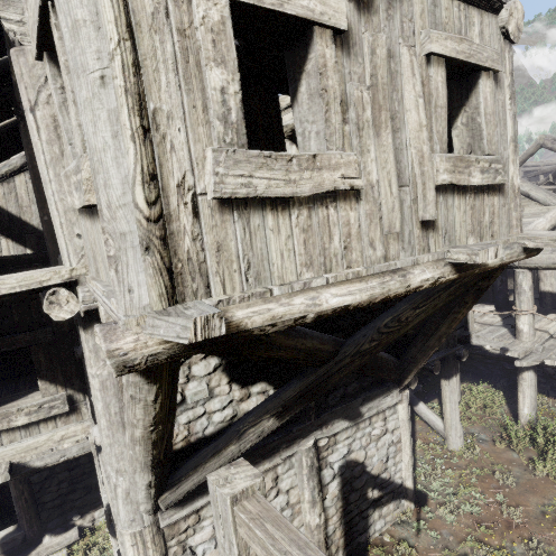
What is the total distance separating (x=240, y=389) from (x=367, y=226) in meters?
3.07

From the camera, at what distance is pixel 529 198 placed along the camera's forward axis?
10232 millimetres

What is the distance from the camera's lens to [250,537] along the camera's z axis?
2127 mm

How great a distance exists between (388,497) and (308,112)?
7.07 m

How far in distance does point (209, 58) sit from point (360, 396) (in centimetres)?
552

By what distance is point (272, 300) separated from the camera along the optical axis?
8.48ft

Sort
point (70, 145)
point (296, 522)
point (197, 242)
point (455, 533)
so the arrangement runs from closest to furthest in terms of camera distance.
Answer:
point (197, 242), point (70, 145), point (296, 522), point (455, 533)

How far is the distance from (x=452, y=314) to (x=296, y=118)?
12.7 feet

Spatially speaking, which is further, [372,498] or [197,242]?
[372,498]

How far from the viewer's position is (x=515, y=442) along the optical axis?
8.11 metres

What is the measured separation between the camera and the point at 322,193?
2.90m

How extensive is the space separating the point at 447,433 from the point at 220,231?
8767 mm

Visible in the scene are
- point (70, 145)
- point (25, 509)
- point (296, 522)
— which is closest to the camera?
point (70, 145)

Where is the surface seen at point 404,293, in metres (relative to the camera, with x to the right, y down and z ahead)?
(1.20, 0.15, 3.35)

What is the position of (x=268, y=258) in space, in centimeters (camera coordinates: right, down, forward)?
(-6, -14, 265)

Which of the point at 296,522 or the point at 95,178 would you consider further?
the point at 296,522

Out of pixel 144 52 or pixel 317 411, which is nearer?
pixel 144 52

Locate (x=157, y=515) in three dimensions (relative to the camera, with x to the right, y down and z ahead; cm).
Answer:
(-148, 294, 437)

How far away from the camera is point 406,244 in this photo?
3.43 meters

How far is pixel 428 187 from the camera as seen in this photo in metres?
3.44

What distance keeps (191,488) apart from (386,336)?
9.73 feet

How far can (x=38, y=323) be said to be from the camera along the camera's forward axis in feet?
19.4

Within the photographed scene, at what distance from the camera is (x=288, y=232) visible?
273cm
